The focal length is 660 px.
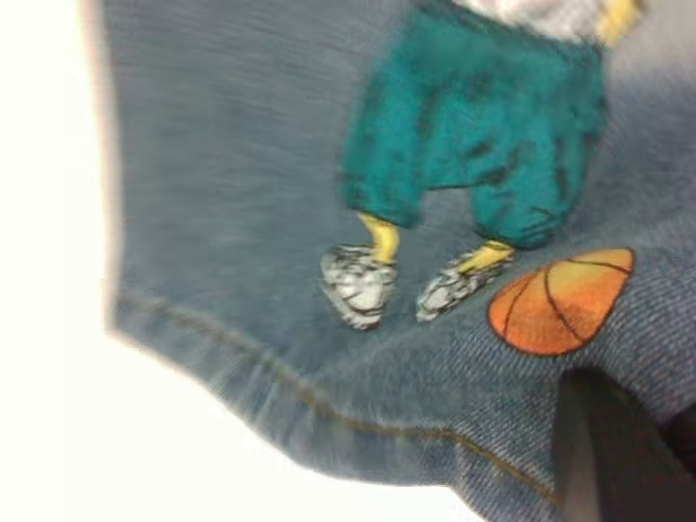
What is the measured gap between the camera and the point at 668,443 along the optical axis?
10.4 centimetres

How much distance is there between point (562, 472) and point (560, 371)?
0.91 inches

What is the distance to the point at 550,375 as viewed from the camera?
0.126 meters

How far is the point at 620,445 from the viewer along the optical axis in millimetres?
99

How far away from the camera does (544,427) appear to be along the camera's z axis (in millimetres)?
123

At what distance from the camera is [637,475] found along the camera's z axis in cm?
9.2

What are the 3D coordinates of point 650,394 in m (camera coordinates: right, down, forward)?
(0.052, 0.022, 0.117)

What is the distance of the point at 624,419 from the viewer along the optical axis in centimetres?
10.7

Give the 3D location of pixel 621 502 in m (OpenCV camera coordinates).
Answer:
(0.034, 0.030, 0.085)

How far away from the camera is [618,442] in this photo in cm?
10.0

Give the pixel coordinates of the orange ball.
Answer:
[559,298]

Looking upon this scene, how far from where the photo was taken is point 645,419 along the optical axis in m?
0.108
